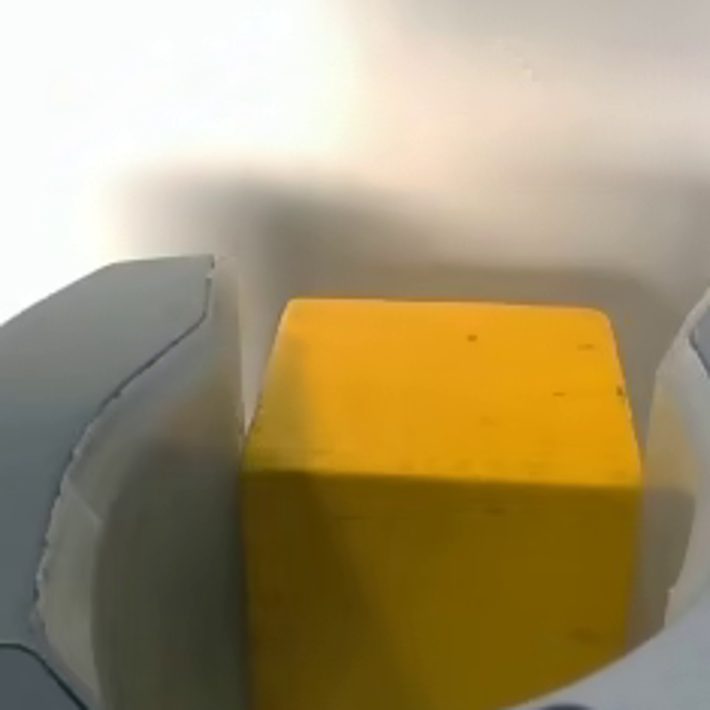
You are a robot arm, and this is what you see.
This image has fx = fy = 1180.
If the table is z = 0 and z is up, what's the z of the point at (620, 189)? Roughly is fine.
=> 0 cm
